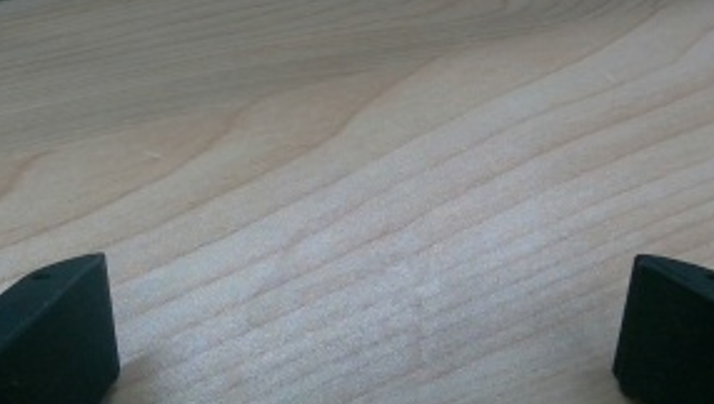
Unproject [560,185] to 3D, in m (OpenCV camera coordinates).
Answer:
(0.025, -0.002, 0.069)

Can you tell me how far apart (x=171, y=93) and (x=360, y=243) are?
0.04 metres

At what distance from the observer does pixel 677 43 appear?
0.09 meters

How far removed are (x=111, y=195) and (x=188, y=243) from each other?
0.01 meters

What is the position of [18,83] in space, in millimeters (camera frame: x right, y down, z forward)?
(-49, -17, 76)

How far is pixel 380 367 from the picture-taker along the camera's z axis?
0.05 m

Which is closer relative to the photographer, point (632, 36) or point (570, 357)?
point (570, 357)

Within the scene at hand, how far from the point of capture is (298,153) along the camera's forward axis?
0.229 ft

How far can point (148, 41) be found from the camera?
0.275ft

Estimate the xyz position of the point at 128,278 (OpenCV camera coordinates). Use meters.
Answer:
(-0.025, 0.008, 0.057)

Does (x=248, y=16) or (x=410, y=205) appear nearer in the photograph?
(x=410, y=205)

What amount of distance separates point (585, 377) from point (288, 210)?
0.117 feet

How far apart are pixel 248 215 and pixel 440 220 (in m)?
0.02

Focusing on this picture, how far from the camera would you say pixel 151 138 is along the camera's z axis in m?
0.07

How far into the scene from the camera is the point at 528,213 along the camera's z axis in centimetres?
6.5

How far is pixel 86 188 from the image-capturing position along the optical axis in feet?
0.21

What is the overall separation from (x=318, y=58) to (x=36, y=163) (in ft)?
0.14

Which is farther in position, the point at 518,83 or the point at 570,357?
the point at 518,83

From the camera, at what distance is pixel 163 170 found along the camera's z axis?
0.07m

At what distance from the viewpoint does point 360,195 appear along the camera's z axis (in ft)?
0.21

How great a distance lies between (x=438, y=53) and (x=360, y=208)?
0.110 feet
